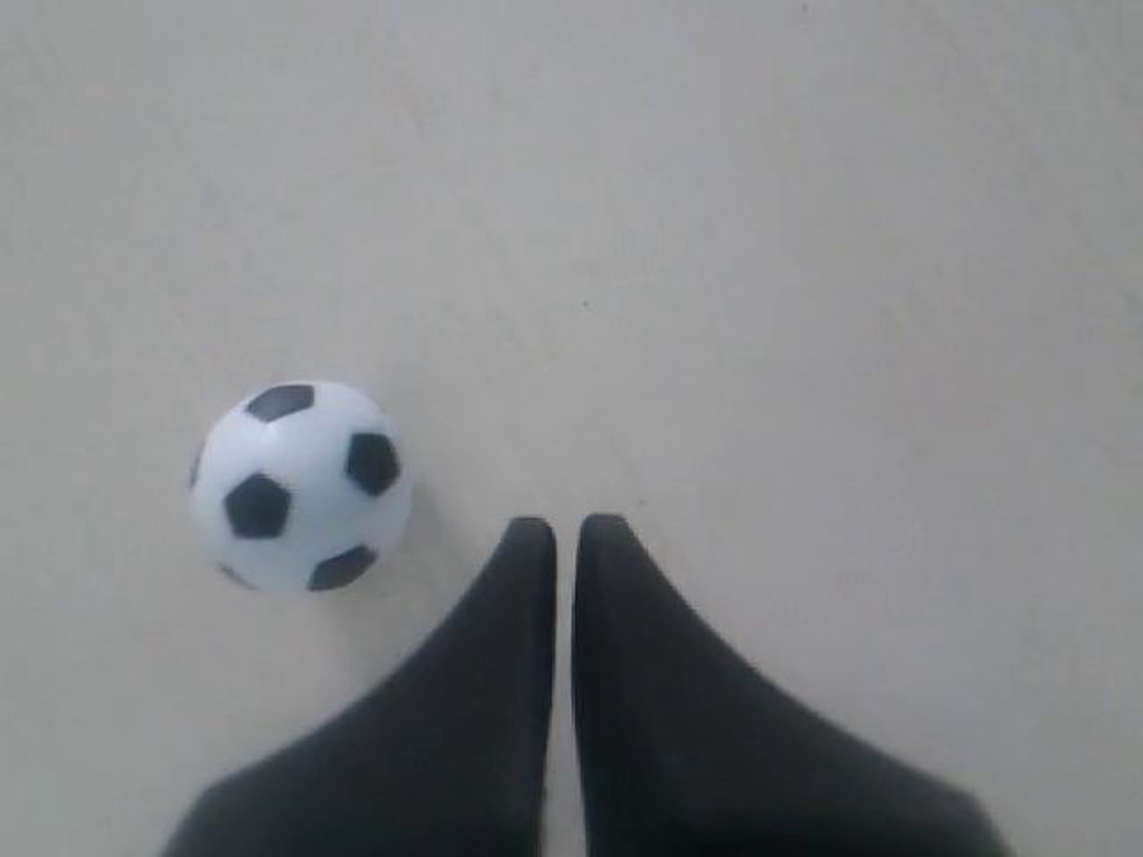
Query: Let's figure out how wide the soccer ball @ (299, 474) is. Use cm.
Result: 3.3 cm, roughly.
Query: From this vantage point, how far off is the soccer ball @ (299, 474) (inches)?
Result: It's 5.1 in away.
